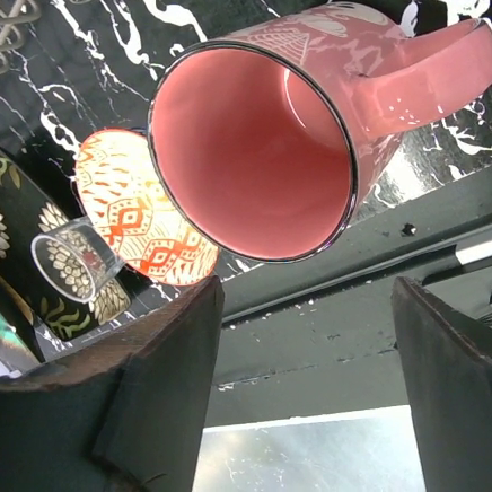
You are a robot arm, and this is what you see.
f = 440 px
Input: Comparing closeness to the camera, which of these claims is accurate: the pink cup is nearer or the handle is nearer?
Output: The handle is nearer
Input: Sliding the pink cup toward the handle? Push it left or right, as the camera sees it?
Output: Right
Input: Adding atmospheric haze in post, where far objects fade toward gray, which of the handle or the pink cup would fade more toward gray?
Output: The pink cup
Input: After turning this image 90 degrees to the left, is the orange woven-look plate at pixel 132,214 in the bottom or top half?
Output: Bottom
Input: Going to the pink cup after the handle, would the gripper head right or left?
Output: Left
